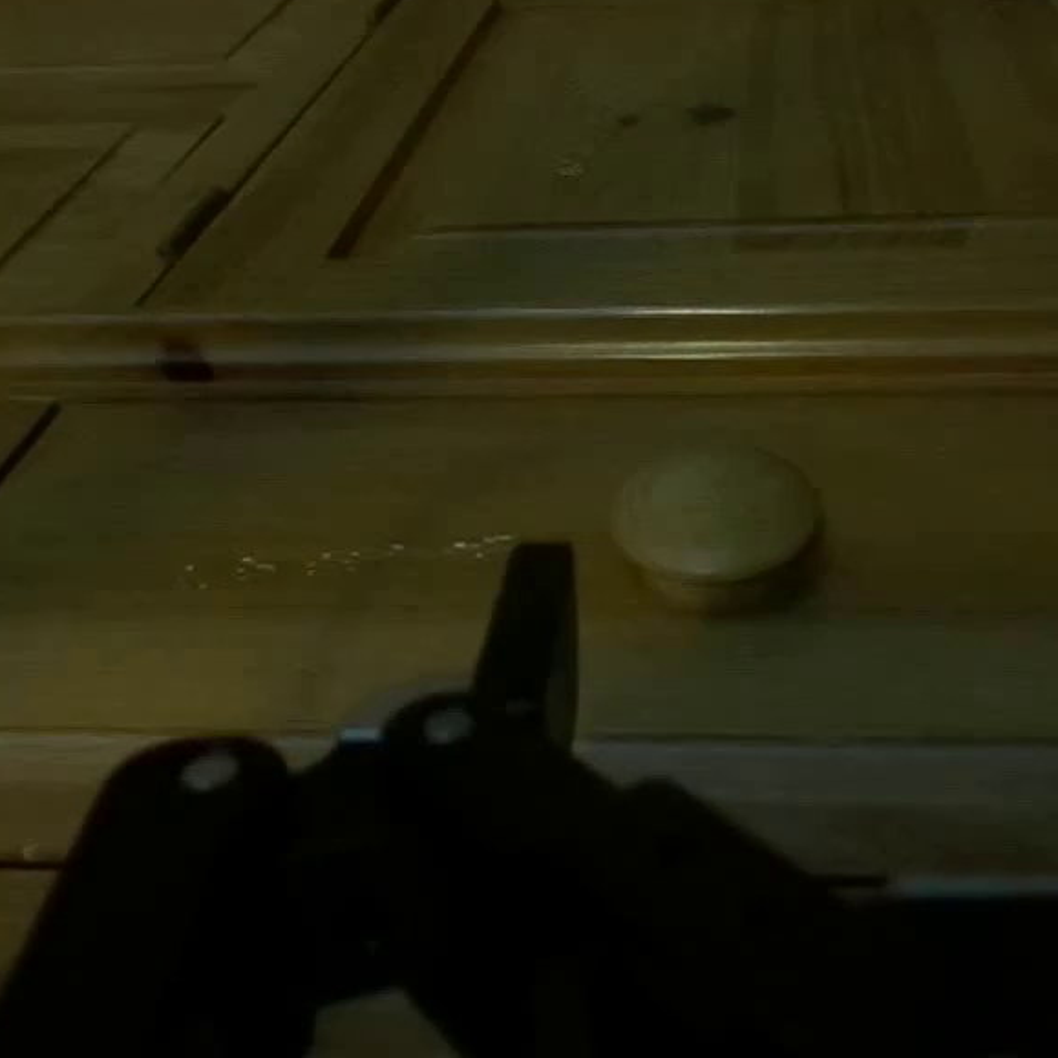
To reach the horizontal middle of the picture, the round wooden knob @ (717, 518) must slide left.
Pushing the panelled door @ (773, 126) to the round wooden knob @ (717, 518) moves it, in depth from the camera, closer
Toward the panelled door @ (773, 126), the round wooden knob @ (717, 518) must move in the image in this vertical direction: up.
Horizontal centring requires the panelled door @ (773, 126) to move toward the left.
